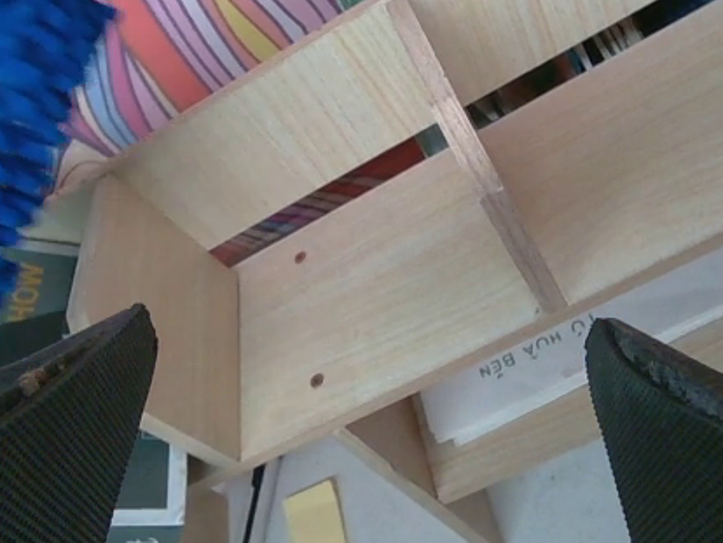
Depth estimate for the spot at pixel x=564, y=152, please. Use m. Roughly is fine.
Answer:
Somewhere near 0.38 m.
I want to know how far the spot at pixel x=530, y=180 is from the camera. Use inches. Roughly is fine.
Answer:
Roughly 15 in.
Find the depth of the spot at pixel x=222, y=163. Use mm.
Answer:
396 mm or so.
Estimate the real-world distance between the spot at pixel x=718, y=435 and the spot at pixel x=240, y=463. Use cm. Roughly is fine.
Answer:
It's about 31 cm.
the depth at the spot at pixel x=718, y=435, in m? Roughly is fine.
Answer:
I'd estimate 0.09 m.
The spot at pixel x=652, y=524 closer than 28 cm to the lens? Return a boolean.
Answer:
true
